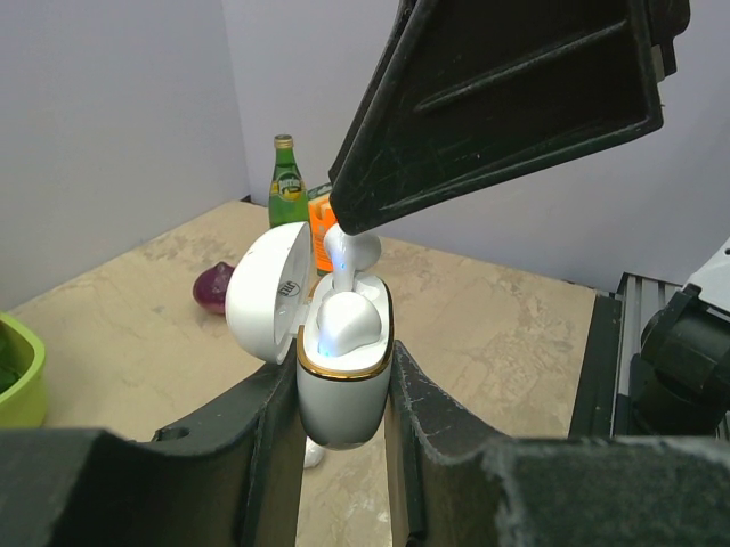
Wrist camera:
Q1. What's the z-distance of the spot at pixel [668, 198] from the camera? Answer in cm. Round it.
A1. About 59 centimeters.

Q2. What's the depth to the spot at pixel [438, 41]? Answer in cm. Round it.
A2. About 10 centimeters.

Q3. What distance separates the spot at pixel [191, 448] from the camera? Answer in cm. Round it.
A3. About 6 centimeters.

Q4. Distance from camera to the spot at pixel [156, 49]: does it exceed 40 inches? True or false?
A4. False.

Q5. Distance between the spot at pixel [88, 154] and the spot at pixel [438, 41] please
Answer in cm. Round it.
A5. About 70 centimeters.

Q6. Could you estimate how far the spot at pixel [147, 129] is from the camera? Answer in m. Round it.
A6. About 0.71 meters.

